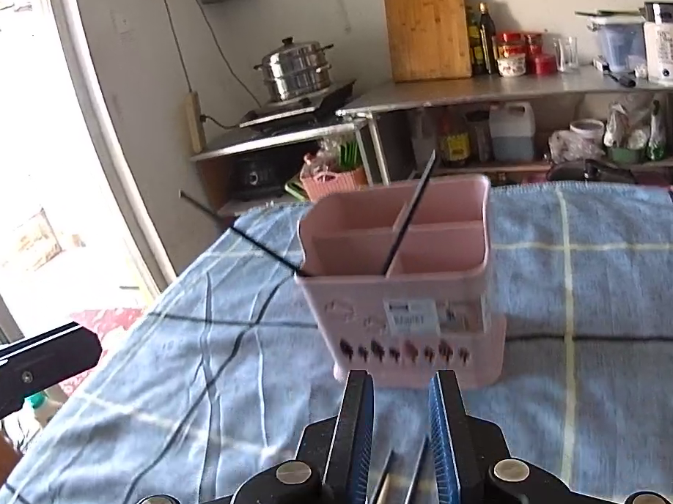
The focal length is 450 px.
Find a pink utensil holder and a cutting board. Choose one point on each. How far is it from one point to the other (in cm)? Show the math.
Pink utensil holder: pixel (418, 321), depth ≈ 33.1 cm
Cutting board: pixel (422, 0), depth ≈ 142.7 cm
Gap in the image plane ≈ 102.7 cm
Depth gap = 142.7 − 33.1 = 109.6 cm
Distance = √(gap in the image plane² + depth gap²) = √(102.7² + 109.6²) = 150.2 cm
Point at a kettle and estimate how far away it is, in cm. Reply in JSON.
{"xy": [666, 20], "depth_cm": 90.6}
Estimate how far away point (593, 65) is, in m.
1.394
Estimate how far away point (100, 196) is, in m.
1.368
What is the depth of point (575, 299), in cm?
40.7
